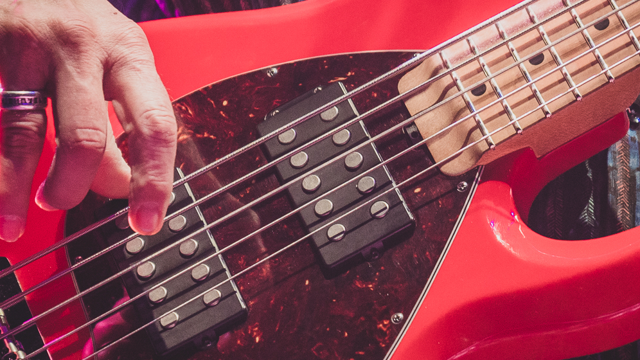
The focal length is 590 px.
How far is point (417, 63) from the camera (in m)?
0.360
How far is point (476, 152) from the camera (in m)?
0.347
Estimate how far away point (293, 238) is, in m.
0.347
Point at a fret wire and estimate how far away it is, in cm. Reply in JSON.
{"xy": [467, 99], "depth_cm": 35.0}
